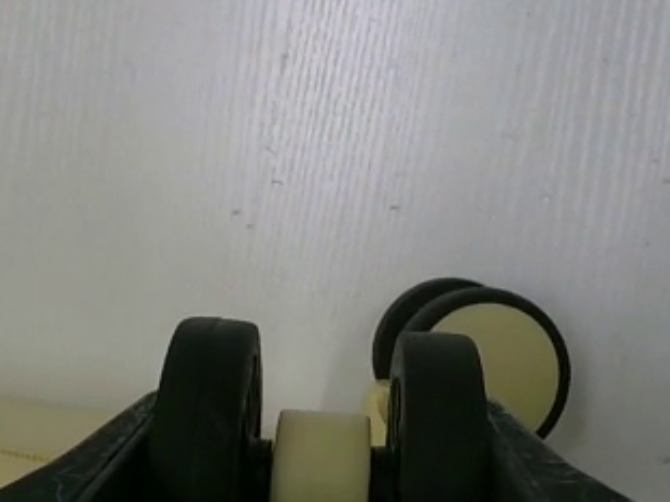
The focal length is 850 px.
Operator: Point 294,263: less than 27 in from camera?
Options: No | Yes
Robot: Yes
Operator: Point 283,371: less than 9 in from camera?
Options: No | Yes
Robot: No
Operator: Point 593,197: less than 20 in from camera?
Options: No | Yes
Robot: Yes
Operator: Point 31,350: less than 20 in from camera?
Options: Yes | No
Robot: Yes
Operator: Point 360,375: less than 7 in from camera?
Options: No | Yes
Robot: No
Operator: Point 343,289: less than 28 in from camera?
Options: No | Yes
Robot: Yes
